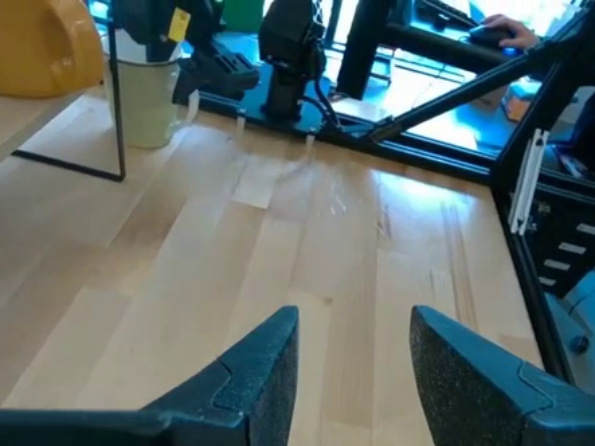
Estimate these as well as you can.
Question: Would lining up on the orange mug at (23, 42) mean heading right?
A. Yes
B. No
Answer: B. No

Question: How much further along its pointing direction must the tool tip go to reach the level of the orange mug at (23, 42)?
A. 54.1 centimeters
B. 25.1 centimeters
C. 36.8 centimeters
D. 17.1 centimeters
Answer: B. 25.1 centimeters

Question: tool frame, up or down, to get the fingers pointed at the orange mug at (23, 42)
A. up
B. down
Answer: A. up

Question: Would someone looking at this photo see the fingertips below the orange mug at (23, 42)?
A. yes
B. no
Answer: A. yes

